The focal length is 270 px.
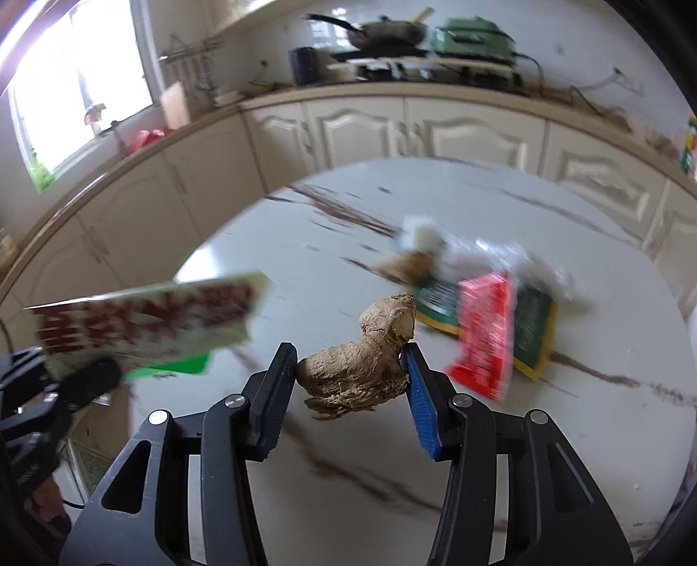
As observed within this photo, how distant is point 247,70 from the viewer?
1356mm

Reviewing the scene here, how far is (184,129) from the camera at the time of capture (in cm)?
83.4

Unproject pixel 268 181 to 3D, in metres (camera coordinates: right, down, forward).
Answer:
(-0.392, -0.502, 1.280)

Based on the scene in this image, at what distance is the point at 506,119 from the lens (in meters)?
0.509

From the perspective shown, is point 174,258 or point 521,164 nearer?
point 521,164

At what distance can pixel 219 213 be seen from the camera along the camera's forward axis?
1.159m

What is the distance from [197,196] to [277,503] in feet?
3.951

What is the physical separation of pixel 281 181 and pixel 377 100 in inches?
26.76

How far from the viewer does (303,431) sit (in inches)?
5.40

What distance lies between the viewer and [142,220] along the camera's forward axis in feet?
2.735

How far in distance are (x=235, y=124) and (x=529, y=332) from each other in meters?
1.319

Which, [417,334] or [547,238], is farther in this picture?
[547,238]

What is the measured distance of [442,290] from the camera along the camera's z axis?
17.9 cm

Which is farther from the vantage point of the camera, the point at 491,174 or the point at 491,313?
the point at 491,174

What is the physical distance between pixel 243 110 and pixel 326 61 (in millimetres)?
589

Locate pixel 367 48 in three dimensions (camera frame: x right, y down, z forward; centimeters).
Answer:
(8.0, -81.7, 69.2)

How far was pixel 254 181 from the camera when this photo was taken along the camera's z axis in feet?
4.104

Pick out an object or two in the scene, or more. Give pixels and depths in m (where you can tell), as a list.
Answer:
- green packet (532, 326): 0.149 m
- red packet (484, 335): 0.140 m
- table (610, 428)
